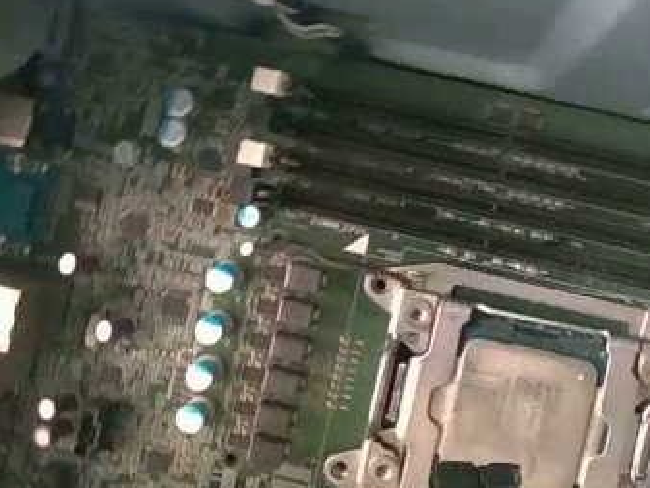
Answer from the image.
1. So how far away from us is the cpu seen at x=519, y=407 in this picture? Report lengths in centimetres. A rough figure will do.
Approximately 21 cm.
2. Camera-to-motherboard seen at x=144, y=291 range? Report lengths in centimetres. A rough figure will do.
Approximately 24 cm.
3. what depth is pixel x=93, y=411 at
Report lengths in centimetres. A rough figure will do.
Approximately 23 cm.
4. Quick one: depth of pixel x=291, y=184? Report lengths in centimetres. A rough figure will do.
Approximately 23 cm.
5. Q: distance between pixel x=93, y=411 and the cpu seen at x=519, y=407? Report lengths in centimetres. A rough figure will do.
Approximately 12 cm.
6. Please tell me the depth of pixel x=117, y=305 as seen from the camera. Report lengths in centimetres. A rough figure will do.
Approximately 24 cm.
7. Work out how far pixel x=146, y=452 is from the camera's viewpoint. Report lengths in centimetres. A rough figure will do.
Approximately 24 cm.
